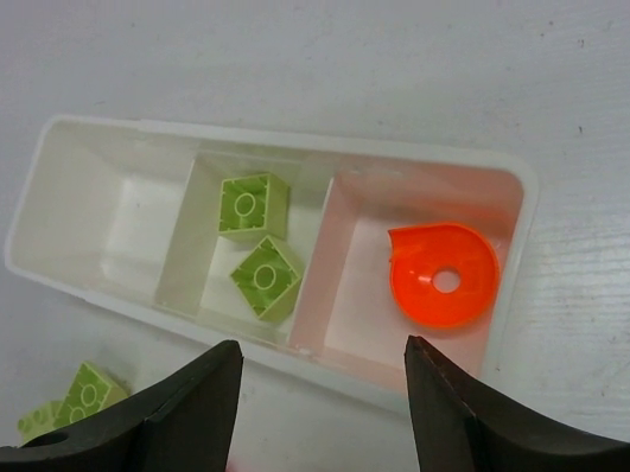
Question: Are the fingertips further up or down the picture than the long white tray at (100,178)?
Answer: The fingertips are further down in the picture.

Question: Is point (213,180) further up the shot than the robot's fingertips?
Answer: Yes.

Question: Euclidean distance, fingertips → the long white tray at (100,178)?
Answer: The straight-line distance between the gripper tips and the long white tray at (100,178) is 246 mm.

